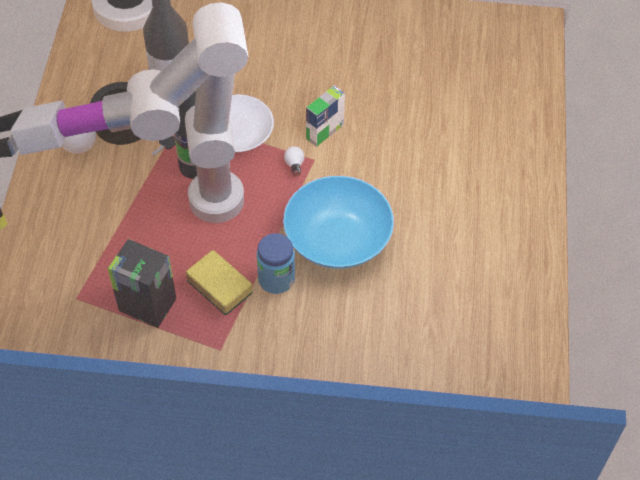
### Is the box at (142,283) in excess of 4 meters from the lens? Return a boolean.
false

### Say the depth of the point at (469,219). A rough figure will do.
2.0 meters

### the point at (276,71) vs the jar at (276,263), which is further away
the point at (276,71)

